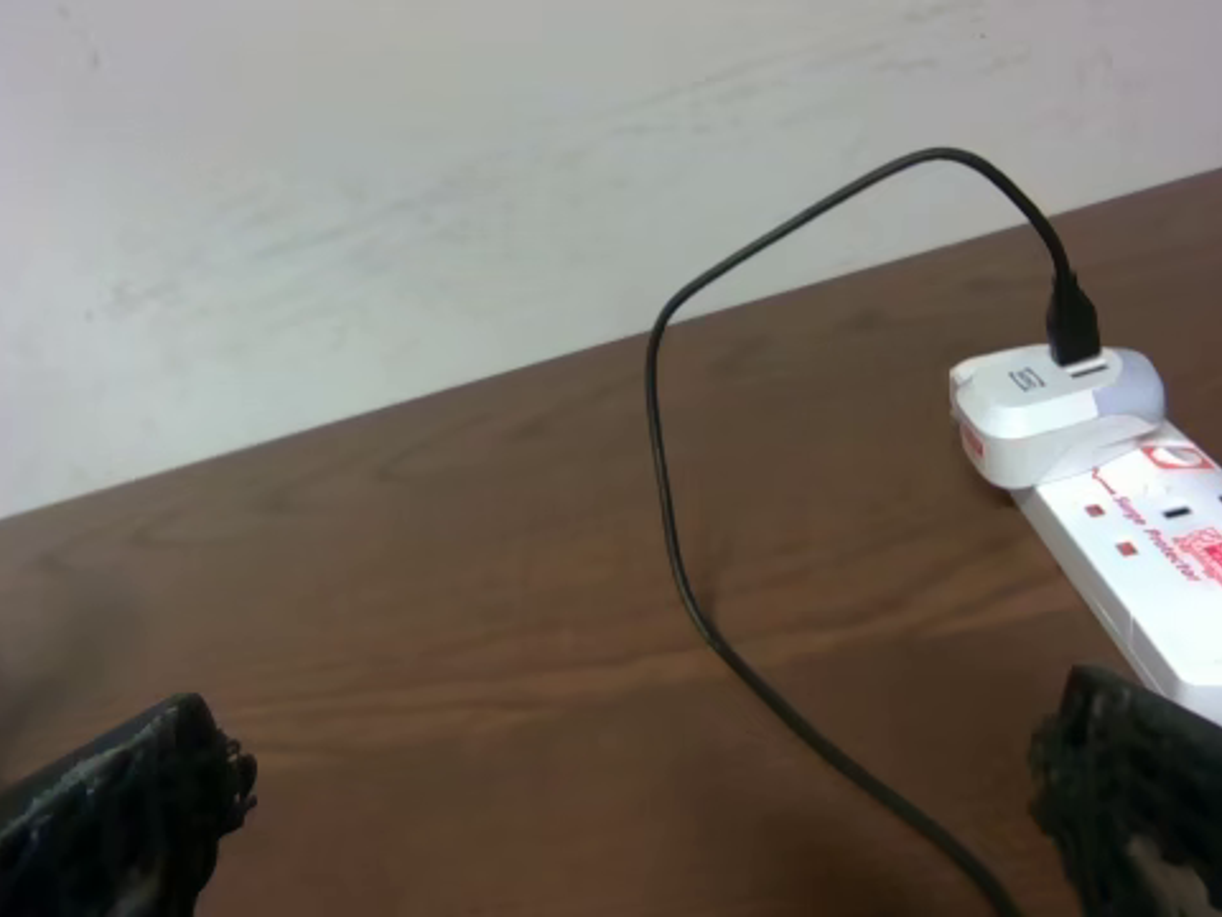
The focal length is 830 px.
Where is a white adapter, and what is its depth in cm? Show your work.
Position in the image: (1050, 419)
Opposite edges: (1045, 348), (1076, 472)
Apparent span = sqrt((1076 - 1045)**2 + (472 - 348)**2) = 128 px
True span ~ 5.0 cm
Distance = focal length * true span / apparent span = 830 * 5.0 / 128 = 32.4 cm
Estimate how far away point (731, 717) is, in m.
0.298
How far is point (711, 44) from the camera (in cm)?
50.3
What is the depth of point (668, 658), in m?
0.333
